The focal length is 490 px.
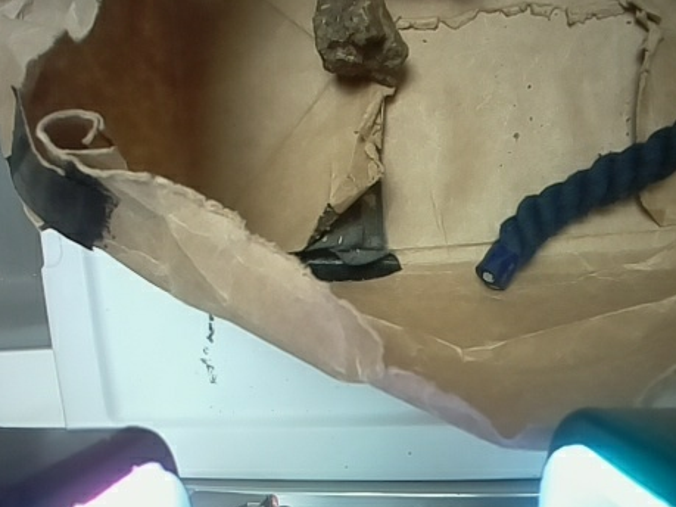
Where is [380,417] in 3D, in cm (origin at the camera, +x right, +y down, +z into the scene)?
(1.8, 7.1, 20.6)

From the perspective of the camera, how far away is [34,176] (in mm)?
93

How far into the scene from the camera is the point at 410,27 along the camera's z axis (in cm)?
19.9

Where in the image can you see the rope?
(631, 184)

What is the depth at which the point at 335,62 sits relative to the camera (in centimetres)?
18.2

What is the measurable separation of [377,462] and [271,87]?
16.8 centimetres

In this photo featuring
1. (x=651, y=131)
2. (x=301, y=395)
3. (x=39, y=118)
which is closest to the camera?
(x=39, y=118)

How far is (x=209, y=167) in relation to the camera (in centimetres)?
21.7

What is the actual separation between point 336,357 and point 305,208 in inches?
5.13

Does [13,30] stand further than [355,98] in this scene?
No

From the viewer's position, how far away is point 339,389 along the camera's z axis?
21.0 cm

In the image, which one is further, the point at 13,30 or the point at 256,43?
the point at 256,43

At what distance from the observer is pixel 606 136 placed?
187 mm

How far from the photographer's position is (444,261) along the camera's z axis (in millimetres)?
196

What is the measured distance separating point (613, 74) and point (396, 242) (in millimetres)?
106

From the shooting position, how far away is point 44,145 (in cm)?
8.4

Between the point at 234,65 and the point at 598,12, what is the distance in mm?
149

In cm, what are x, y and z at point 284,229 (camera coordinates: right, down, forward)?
(-2.2, -1.0, 20.7)
